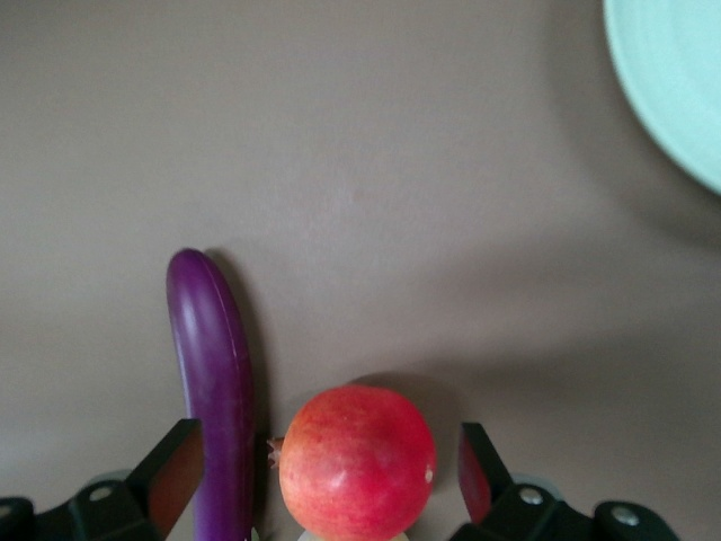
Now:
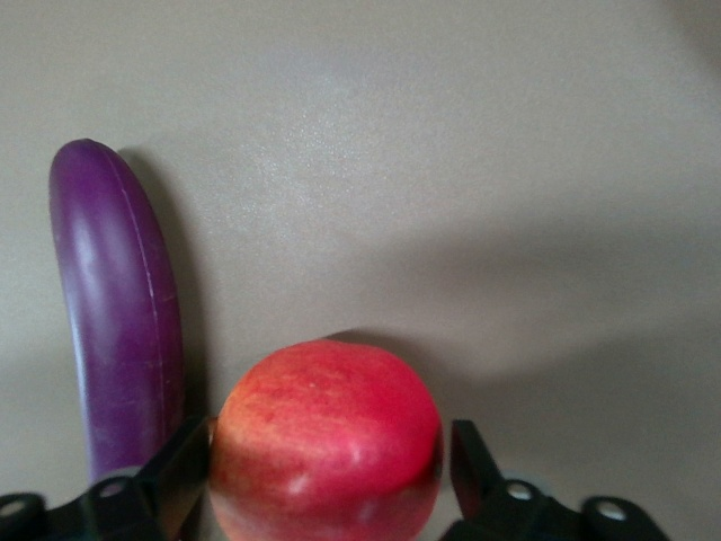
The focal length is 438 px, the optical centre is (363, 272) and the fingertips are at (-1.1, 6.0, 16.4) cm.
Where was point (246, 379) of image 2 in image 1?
[301, 413]
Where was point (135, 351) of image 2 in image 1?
[225, 393]
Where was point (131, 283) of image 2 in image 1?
[221, 347]
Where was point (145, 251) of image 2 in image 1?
[230, 325]
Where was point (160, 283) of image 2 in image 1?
[239, 346]
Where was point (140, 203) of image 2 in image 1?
[224, 290]
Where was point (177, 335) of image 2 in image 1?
[250, 381]
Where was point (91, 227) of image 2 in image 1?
[194, 309]
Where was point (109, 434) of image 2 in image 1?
[208, 450]
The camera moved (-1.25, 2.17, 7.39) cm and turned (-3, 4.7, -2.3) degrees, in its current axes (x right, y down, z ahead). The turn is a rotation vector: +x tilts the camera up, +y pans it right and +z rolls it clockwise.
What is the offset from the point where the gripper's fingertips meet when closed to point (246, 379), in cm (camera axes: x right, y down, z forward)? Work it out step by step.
Match in image 1: (301, 413)
Lens distortion: small, but there's too little parallax to triangulate reliably
Estimated depth ~ 15.0 cm
Right of the camera = (x - centre x) * depth / focal length = (246 - 363) * 15.0 / 438 = -4.0 cm
Down from the camera = (y - centre y) * depth / focal length = (379 - 272) * 15.0 / 438 = 3.7 cm
From the fingertips = (right, down, depth) - fingertips = (-4.0, 3.7, 15.0) - (-1.1, 6.0, 16.4) = (-2.9, -2.3, -1.4) cm
If I closed now, would that point be between the fingertips? no
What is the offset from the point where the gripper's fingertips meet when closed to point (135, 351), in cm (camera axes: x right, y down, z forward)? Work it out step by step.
Match in image 1: (225, 393)
Lens distortion: small
With the camera's turn undone = (225, 393) rotated by (3, -4.7, 2.3) degrees = (182, 365)
Shift in x = 182 - 135 = 47 px
Pixels from centre = 182 - 363 = -181 px
Depth = (focal length * move right - pixels from centre * move ahead) / shift = (438 * (-1.25) - (-181) * 7.39) / 47 = (-547.5 - (-1337.59)) / 47 = 790.09 / 47 = 16.8 cm
Right of the camera = (x - centre x) * depth / focal length = (135 - 363) * 16.8 / 438 = -8.7 cm
Down from the camera = (y - centre y) * depth / focal length = (351 - 272) * 16.8 / 438 = 3.0 cm
From the fingertips = (right, down, depth) - fingertips = (-8.7, 3.0, 16.8) - (-1.1, 6.0, 16.4) = (-7.6, -3.0, 0.4) cm
If I closed now, would that point be between the fingertips? no
